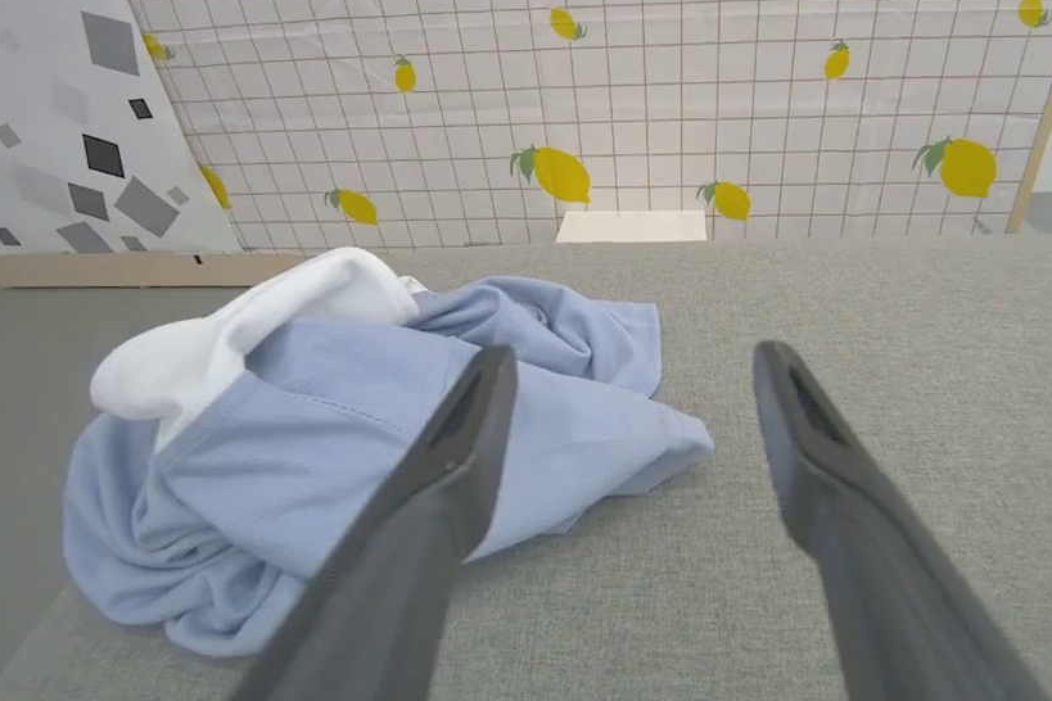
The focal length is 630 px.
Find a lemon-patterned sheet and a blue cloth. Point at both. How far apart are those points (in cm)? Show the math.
Lemon-patterned sheet: at (466, 57), depth ≈ 87.0 cm
Blue cloth: at (204, 523), depth ≈ 22.3 cm
Offset across the image ≈ 44.0 cm
Depth offset = 87.0 − 22.3 = 64.7 cm
Straight-line distance = √(offset across the image² + depth offset²) = √(44.0² + 64.7²) = 78.2 cm
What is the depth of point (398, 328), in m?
0.27
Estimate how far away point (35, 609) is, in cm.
67.9
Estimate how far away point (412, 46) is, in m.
0.87
